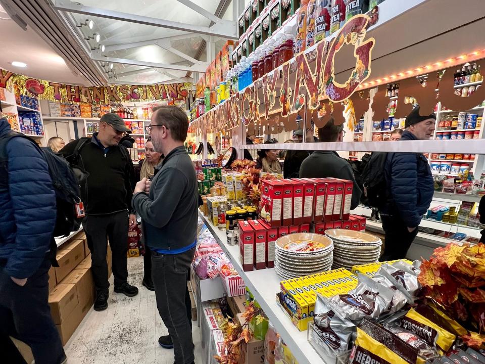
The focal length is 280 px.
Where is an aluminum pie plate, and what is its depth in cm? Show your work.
Pixel: (304, 243)
Opposite edges: (275, 243), (333, 244)
Apparent size = sqrt((333 - 275)**2 + (244 - 243)**2) = 58 px
Physical size ~ 25.7 cm
Distance from the camera = focal length * physical size / apparent size = 280 * 25.7 / 58 = 124.1 cm
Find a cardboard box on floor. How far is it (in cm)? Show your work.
Pixel: (73, 321)
Opposite edges: (60, 339), (88, 302)
Apparent size = sqrt((88 - 60)**2 + (339 - 302)**2) = 46 px
Physical size ~ 34.8 cm
Distance from the camera = focal length * physical size / apparent size = 280 * 34.8 / 46 = 211.8 cm
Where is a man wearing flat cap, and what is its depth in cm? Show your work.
Pixel: (106, 202)
Opposite edges: (101, 117), (106, 307)
Apparent size = sqrt((106 - 101)**2 + (307 - 117)**2) = 190 px
Physical size ~ 161.2 cm
Distance from the camera = focal length * physical size / apparent size = 280 * 161.2 / 190 = 237.6 cm
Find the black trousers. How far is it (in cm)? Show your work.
Pixel: (100, 247)
Opposite edges: (106, 215), (106, 292)
Apparent size = 292 - 215 = 77 px
Physical size ~ 67.9 cm
Distance from the camera = focal length * physical size / apparent size = 280 * 67.9 / 77 = 246.9 cm
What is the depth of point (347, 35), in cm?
100.0
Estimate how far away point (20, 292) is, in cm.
152.1
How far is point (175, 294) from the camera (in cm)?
170.2
